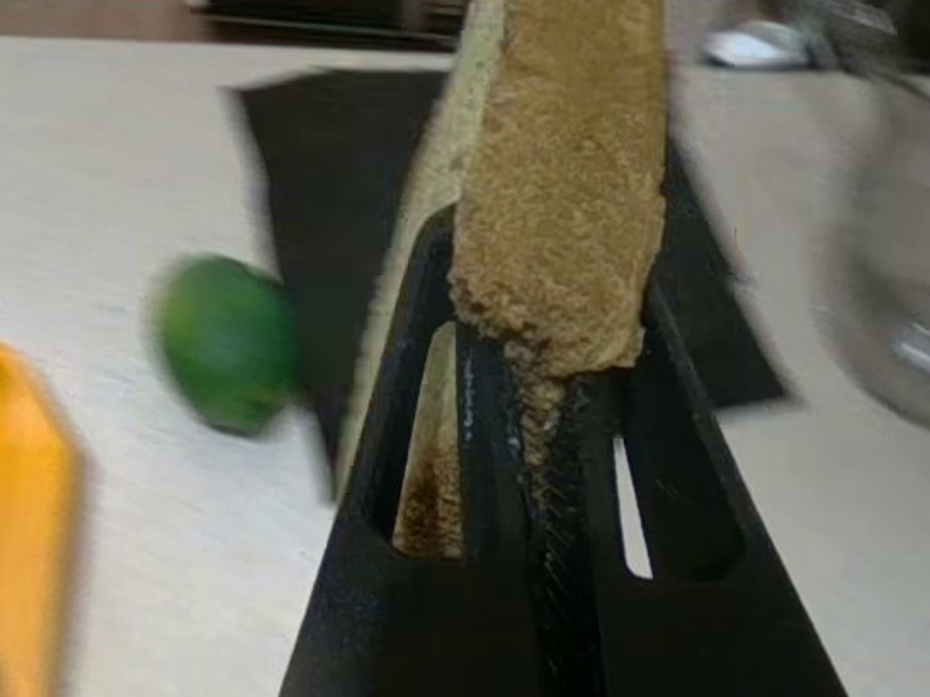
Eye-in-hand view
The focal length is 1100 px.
Estimate the lime's real width, not how big it looks in the image. Tell me briefly.
It measures about 2.4 in.

